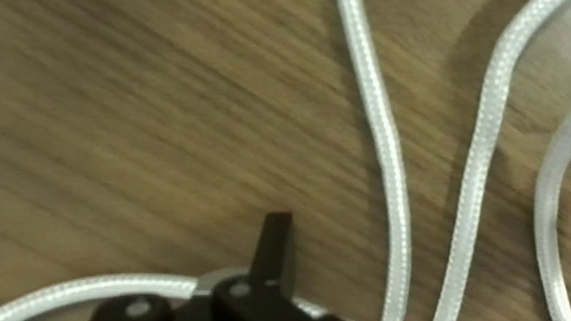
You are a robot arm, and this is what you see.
**Question:** Can you tell how far the point at [485, 256] is from the camera?
a) 17 cm
b) 54 cm
c) 30 cm
**Answer:** a

**Question:** 7.8 cm — is the point at [437, 8] closer than that to the camera?
a) No
b) Yes
**Answer:** a

**Question:** I want to know how far the point at [437, 8] is from the point at [235, 206].
a) 8 cm
b) 4 cm
**Answer:** a

**Question:** Which of the point at [281, 252] and the point at [235, 206] is at the front, depth-wise?
a) the point at [281, 252]
b) the point at [235, 206]
**Answer:** a

**Question:** Depth estimate for the point at [113, 179], please.
a) 16 cm
b) 32 cm
**Answer:** a

